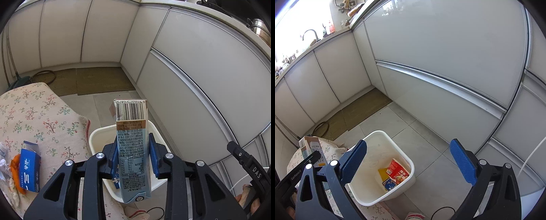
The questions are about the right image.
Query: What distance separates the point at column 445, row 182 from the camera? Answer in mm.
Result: Approximately 420 mm.
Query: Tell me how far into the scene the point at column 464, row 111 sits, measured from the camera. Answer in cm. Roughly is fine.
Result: Approximately 29 cm.
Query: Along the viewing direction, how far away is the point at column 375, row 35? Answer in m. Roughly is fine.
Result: Approximately 0.43 m.
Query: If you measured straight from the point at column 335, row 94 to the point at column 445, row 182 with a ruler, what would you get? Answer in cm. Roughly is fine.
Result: Approximately 117 cm.
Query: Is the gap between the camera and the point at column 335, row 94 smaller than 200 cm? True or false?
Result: True.
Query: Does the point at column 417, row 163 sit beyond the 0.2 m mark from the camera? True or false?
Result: True.
